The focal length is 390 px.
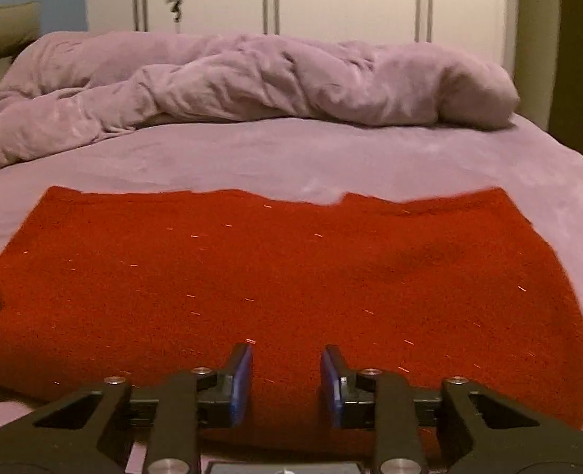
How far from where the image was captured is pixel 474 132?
29.64 inches

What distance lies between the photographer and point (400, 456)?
0.192 ft

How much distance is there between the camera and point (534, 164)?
576 millimetres

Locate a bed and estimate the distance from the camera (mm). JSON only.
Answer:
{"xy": [333, 158], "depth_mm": 586}

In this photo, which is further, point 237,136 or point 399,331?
point 237,136

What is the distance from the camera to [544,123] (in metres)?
3.146

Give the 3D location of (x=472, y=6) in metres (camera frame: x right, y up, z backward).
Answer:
(0.934, 1.205, -1.622)

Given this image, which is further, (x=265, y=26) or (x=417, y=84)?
(x=265, y=26)

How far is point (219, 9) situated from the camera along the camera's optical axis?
6.222 ft

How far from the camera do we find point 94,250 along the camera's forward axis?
26.3 cm

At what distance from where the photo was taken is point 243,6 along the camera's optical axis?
1.871 metres

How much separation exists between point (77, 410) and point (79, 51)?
4.303ft

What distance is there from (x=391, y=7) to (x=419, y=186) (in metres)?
1.717

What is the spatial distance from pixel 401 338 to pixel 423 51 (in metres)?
0.771

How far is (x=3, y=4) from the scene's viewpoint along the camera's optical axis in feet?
3.994

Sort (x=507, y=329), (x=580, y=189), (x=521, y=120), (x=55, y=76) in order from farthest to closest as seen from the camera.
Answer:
(x=55, y=76)
(x=521, y=120)
(x=580, y=189)
(x=507, y=329)

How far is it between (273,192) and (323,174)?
9.1 centimetres

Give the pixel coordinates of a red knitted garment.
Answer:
(259, 284)

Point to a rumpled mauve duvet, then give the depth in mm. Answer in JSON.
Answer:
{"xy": [254, 78], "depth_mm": 827}

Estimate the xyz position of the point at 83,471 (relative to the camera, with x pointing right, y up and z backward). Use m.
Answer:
(-0.034, -0.037, -0.048)
